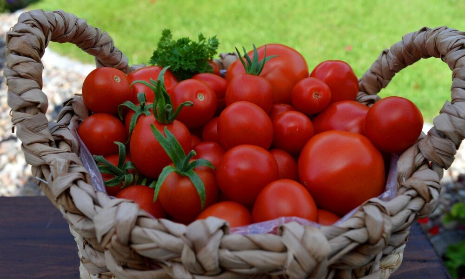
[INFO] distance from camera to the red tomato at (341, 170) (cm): 48
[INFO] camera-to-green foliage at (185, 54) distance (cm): 60
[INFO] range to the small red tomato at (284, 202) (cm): 44
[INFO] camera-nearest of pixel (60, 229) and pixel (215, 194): pixel (215, 194)
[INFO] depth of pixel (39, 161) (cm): 46
